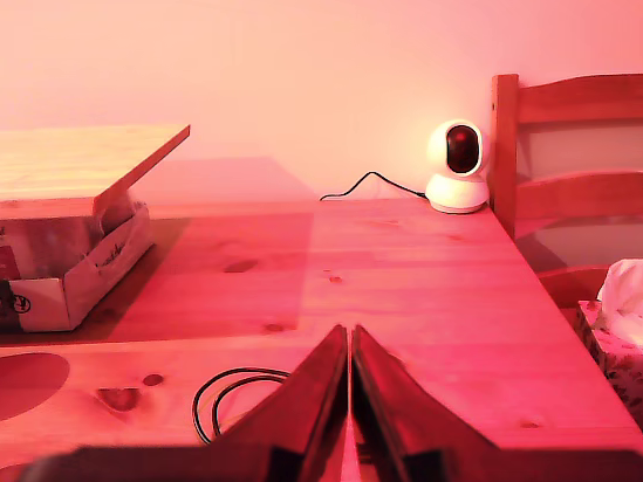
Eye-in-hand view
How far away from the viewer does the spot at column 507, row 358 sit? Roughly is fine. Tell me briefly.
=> Depth: 386 mm.
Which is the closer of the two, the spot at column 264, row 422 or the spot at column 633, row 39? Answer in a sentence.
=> Pretty sure it's the spot at column 264, row 422.
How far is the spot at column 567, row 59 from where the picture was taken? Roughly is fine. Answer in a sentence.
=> I'd say 706 mm.
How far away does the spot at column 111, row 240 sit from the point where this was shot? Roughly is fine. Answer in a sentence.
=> The spot at column 111, row 240 sits about 518 mm away.
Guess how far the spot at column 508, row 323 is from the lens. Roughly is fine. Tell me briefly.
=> Maybe 425 mm.
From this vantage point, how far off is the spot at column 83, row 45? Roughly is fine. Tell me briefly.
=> About 717 mm.
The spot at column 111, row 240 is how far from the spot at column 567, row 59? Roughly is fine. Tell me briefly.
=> Best guess: 615 mm.
